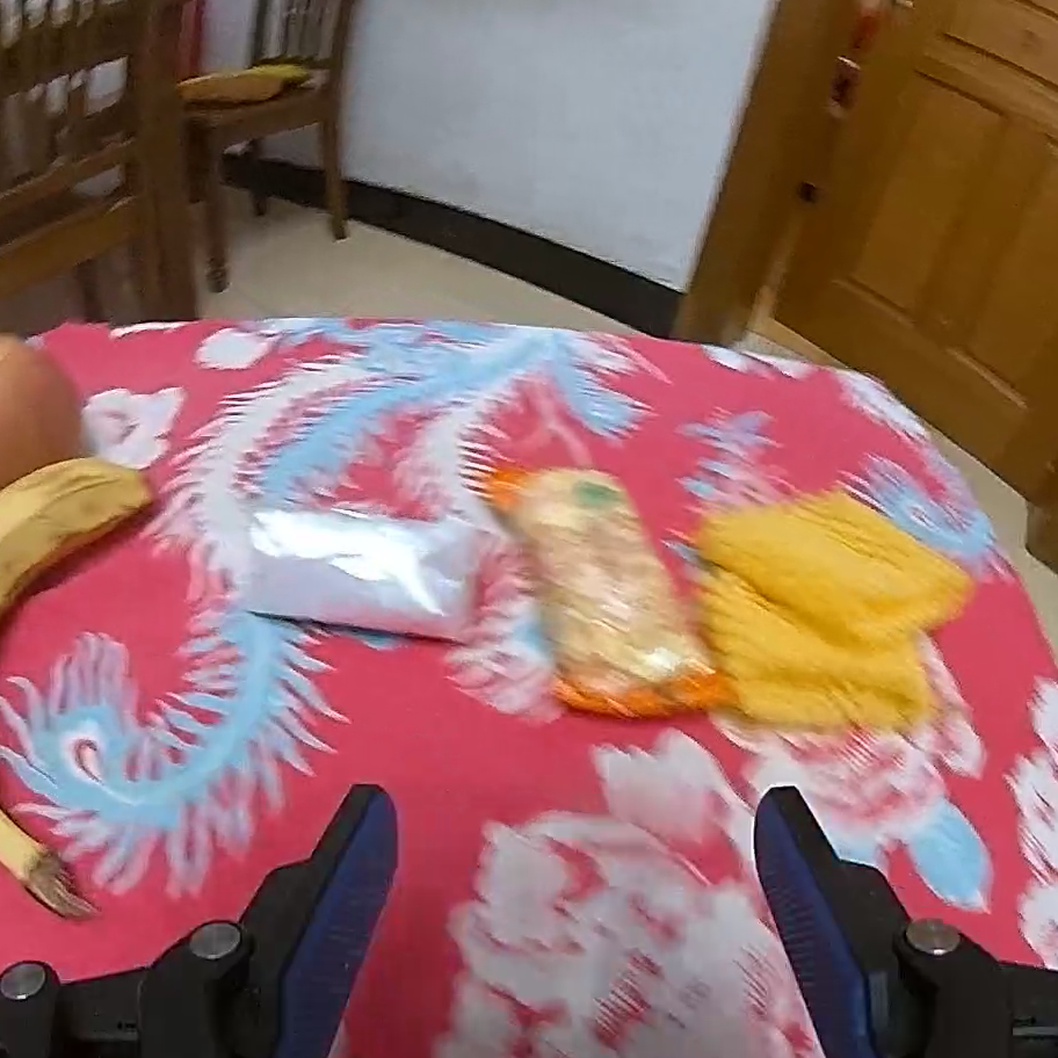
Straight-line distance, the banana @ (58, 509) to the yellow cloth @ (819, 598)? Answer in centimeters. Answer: ~25.5 cm
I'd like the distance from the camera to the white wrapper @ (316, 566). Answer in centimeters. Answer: ~19.8 cm
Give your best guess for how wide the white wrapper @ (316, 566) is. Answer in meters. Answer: ~0.034 m
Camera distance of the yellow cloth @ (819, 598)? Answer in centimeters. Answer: ~22.4 cm
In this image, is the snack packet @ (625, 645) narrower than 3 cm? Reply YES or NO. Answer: NO
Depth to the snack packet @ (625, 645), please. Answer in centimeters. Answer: ~21.1 cm
